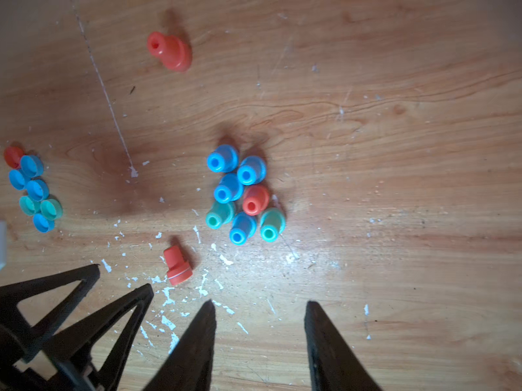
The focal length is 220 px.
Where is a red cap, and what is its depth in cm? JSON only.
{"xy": [179, 272], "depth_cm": 26.0}
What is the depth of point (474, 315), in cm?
21.4
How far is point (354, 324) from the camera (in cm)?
24.4
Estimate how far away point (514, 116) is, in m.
0.173
